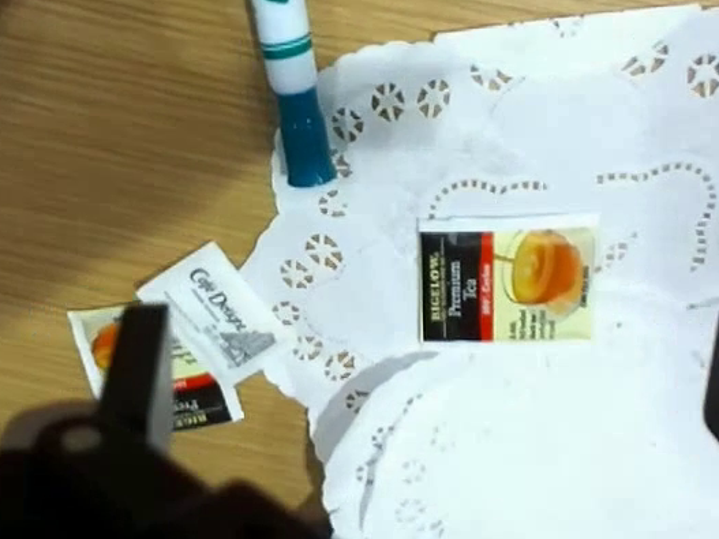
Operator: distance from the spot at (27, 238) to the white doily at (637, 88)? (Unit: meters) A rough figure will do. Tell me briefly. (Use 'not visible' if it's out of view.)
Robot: Approximately 0.23 m.
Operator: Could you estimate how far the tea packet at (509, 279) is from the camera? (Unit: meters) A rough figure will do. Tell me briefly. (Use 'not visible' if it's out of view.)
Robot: Somewhere near 0.39 m.
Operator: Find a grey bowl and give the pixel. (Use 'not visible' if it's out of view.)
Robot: not visible
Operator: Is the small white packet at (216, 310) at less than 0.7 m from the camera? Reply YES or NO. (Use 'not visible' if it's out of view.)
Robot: YES
